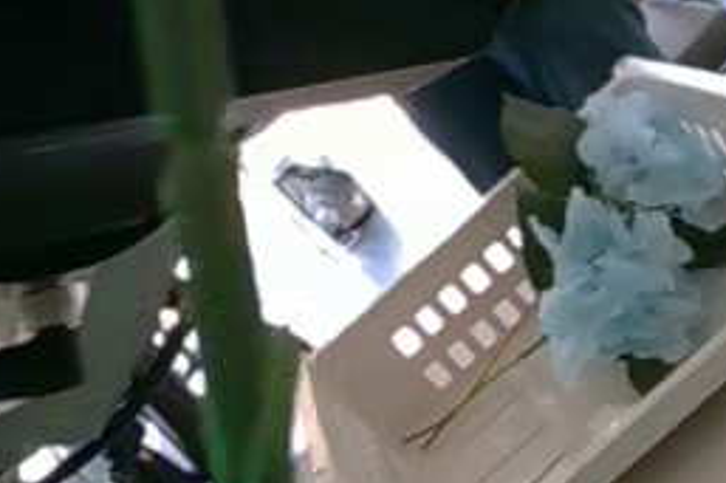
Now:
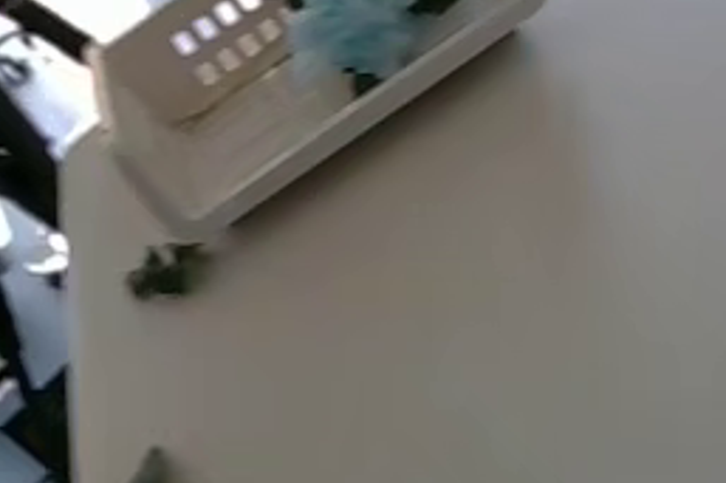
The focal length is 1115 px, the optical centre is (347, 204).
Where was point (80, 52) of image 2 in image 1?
[288, 357]
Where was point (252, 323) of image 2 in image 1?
out of view
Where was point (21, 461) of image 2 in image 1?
out of view
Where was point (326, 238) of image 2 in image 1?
out of view
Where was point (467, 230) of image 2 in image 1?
out of view
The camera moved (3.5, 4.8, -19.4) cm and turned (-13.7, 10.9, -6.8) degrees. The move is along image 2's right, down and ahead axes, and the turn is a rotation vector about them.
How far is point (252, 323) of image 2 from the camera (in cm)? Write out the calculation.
Match in image 1: out of view, so can't triangulate
Depth ~ 81.4 cm
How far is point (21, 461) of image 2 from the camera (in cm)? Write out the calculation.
Match in image 1: out of view, so can't triangulate
Depth ~ 226.3 cm
